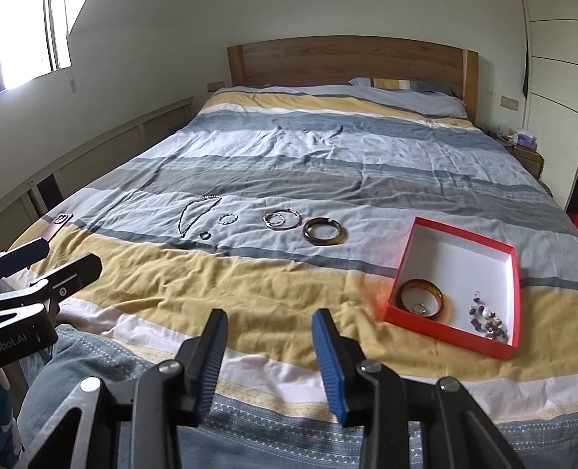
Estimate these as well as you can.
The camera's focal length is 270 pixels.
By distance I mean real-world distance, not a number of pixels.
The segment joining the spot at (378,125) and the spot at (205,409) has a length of 125.7 centimetres.
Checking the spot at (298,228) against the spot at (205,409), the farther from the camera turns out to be the spot at (298,228).
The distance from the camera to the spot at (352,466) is 18.7 centimetres.
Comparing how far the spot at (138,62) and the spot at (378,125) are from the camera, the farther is the spot at (138,62).
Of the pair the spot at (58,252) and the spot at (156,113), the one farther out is the spot at (156,113).
